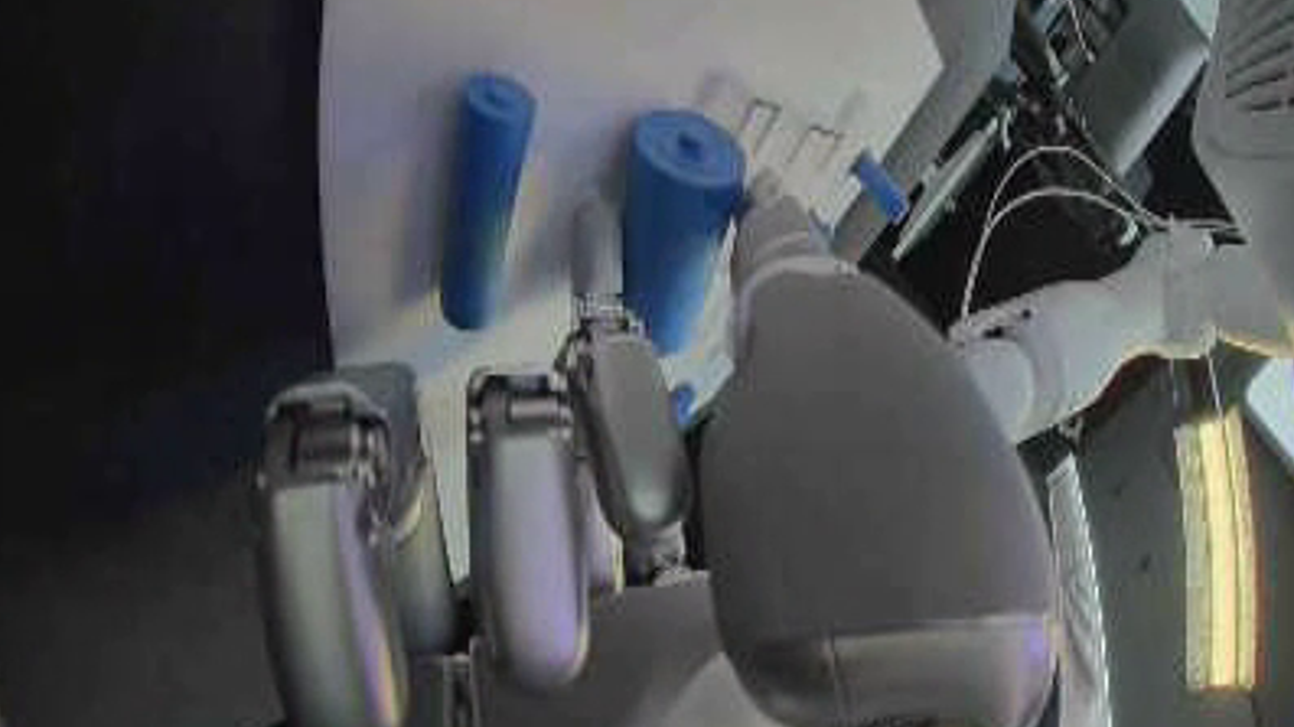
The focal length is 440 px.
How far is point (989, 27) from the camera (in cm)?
33.4
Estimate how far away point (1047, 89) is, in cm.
53.8
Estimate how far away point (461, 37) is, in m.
0.067
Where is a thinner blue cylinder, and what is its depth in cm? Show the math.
Location: (480, 197)
Edge pixels: (465, 326), (500, 77)
Apparent size = sqrt((500 - 465)^2 + (326 - 77)^2) = 251 px
Actual size: about 4.7 cm
Distance from the camera = focal length * actual size / apparent size = 440 * 4.7 / 251 = 8.2 cm
